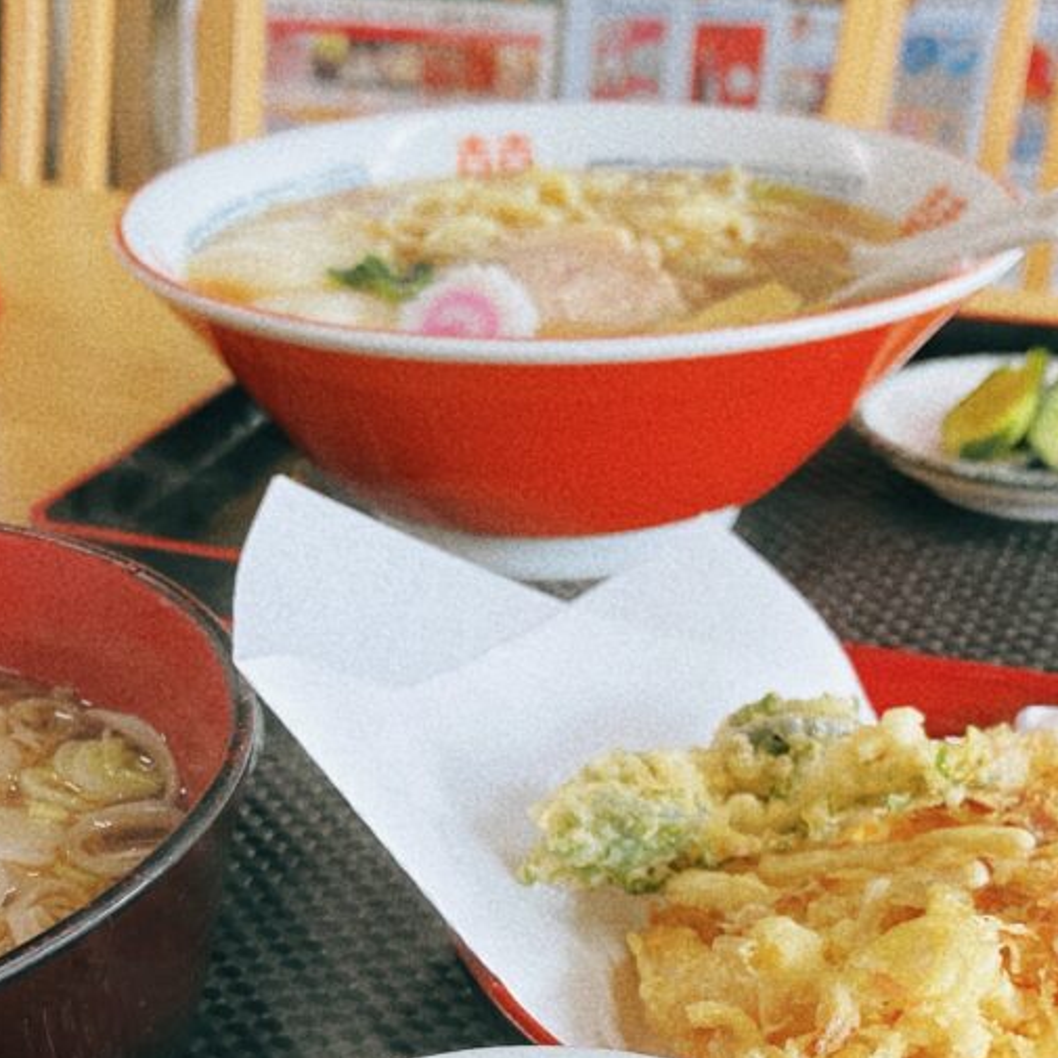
- Report the depth value at the ramen bowl at (556, 399). In inches, please. Roughly is fine. Reply in plain English.
- The distance between the lens and the ramen bowl at (556, 399) is 22 inches.
- Has the spot at (556, 380) got more than 14 inches of space between it and the camera?
- Yes
- does the camera sit more than 10 inches from the spot at (619, 415)
- Yes
- distance from the spot at (669, 386) to the ramen bowl at (556, 399), in inches? Roughly is fine. Reply in plain English.
- The distance of the spot at (669, 386) from the ramen bowl at (556, 399) is about 1 inch.
- What distance is the spot at (669, 386) from the camera at, in inches? Roughly is fine. Reply in plain English.
- The distance from the camera to the spot at (669, 386) is 22 inches.
- what depth is the spot at (537, 711) at
In inches, please. Roughly is fine. Reply in plain English.
- The camera's distance to the spot at (537, 711) comes out to 20 inches.
- I'd like to know the distance between the spot at (619, 415) and the spot at (537, 711). In inches, please. Roughly is fine. Reply in plain English.
- The distance from the spot at (619, 415) to the spot at (537, 711) is 3 inches.
